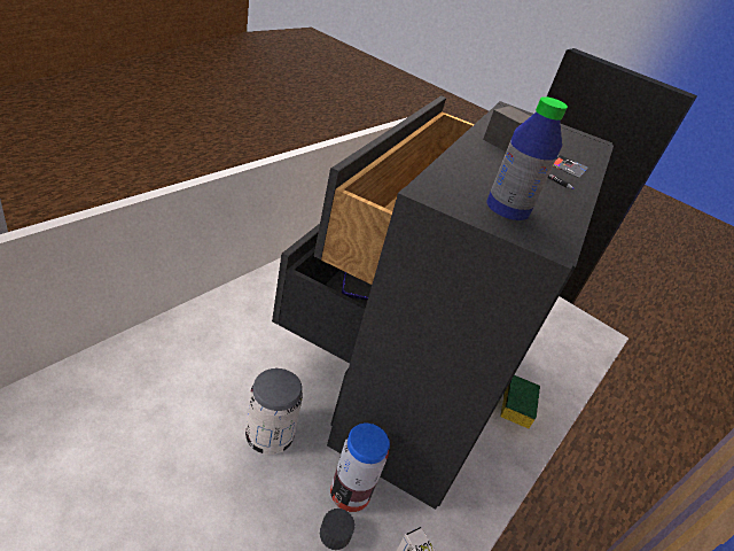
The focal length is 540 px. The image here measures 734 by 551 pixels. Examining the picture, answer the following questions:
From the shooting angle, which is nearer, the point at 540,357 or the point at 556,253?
the point at 556,253

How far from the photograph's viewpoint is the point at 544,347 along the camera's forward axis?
1.268 metres

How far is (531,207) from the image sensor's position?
63.4 cm

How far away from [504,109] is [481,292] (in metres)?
0.319

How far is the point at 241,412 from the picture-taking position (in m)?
0.952

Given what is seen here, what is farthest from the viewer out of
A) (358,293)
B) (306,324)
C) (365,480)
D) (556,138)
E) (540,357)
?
(540,357)

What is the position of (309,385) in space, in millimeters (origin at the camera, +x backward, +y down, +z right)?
(-1032, 211, -112)

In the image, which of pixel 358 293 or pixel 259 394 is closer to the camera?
pixel 259 394

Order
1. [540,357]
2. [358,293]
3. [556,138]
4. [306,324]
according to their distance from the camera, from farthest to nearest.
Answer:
[540,357]
[358,293]
[306,324]
[556,138]

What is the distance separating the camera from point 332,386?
104.2 cm

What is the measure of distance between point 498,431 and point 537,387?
135 mm

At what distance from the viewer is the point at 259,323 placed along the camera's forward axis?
1.133 m

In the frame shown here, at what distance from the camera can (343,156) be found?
4.256 feet

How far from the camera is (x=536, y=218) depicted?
2.140ft

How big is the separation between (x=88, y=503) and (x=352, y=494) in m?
0.384

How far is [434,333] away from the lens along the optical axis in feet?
2.315

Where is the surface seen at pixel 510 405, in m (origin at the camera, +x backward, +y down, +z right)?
(-1.050, 0.255, 0.282)

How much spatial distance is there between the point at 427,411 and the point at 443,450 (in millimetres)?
75

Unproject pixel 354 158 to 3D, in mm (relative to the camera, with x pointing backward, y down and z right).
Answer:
(-720, -156, -16)

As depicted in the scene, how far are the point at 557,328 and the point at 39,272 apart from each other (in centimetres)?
111.4

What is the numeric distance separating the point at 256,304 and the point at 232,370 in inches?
7.59

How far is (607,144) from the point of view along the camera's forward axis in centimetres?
92.5
